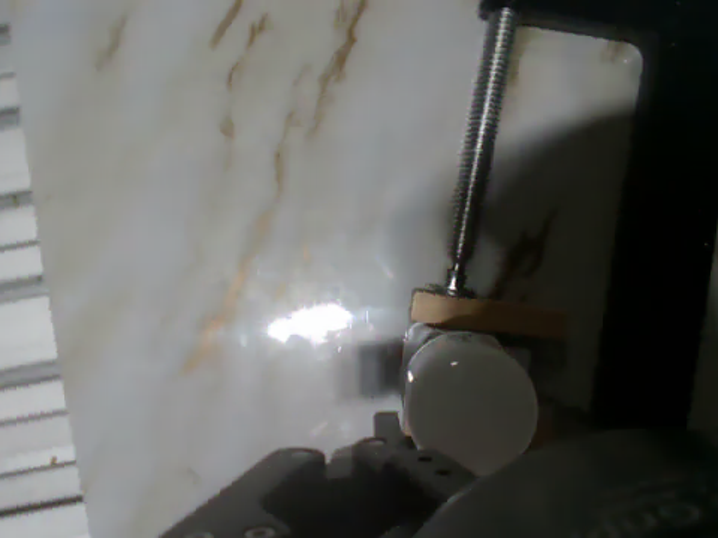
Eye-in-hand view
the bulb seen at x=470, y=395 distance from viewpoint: 24 centimetres.
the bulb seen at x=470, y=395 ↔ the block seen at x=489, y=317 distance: 9 centimetres.
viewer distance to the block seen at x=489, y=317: 33 centimetres.
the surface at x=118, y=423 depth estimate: 36 centimetres.
